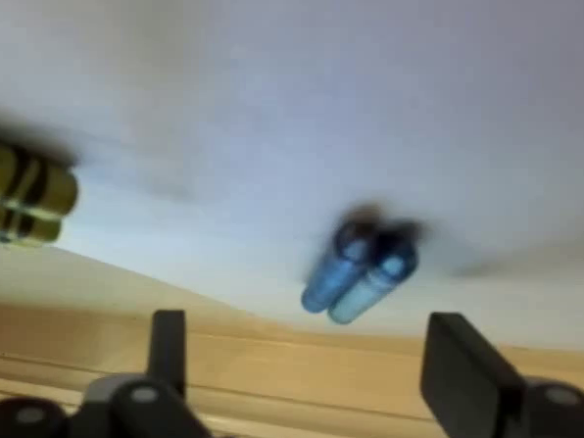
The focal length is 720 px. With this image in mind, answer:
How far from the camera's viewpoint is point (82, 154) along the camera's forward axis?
0.106m

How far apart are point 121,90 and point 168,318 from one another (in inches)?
3.08

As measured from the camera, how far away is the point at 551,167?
9.4 cm

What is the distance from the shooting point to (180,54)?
0.237ft

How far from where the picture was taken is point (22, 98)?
0.087m

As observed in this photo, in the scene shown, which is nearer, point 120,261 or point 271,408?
point 120,261

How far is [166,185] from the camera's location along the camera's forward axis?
4.66 inches

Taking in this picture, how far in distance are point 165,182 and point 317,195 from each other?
2.5 centimetres

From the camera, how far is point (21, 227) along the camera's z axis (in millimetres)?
134

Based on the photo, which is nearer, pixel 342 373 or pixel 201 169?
pixel 201 169

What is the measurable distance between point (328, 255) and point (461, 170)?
0.175 ft

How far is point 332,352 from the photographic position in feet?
1.172

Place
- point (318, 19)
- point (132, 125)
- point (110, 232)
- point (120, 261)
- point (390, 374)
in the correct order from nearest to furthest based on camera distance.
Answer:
point (318, 19) → point (132, 125) → point (110, 232) → point (120, 261) → point (390, 374)

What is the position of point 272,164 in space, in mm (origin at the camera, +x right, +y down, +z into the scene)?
(-3, -8, 103)

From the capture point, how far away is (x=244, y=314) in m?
0.287

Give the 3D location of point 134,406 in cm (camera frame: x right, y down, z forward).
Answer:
(-2.6, 3.1, 11.4)

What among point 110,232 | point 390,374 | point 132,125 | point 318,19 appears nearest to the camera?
point 318,19

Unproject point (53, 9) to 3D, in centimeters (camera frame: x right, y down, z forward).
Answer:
(-2.2, -1.9, 6.5)

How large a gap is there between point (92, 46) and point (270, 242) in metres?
0.087

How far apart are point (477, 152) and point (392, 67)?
0.079 feet

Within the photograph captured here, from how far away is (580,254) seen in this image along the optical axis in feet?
0.440

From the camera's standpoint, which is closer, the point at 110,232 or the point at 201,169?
the point at 201,169

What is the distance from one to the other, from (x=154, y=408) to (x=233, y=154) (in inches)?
1.76
